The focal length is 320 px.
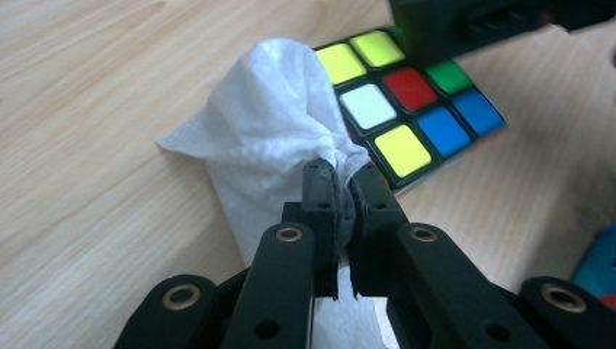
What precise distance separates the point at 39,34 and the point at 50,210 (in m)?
0.092

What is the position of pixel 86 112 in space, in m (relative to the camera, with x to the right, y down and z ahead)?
(-0.100, -0.028, 0.141)

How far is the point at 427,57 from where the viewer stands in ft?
0.353

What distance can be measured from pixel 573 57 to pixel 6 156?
1.123 feet

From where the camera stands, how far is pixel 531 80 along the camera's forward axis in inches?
8.27

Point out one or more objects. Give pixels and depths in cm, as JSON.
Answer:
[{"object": "white wipe", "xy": [269, 124], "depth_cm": 8.7}]

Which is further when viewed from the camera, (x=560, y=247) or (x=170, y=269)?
(x=560, y=247)

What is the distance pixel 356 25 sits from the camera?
7.79 inches

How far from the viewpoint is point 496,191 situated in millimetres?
169

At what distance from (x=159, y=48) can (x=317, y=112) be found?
117 mm

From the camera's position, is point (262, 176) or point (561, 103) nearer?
point (262, 176)

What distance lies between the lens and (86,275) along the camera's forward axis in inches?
4.58

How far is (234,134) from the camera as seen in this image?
94 mm

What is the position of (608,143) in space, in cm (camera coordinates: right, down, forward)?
(19.3, -2.0, 20.1)

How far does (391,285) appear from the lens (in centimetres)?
6.6

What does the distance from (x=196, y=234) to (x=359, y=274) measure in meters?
0.083

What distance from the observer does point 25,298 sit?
110mm

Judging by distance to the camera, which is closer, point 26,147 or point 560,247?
point 26,147
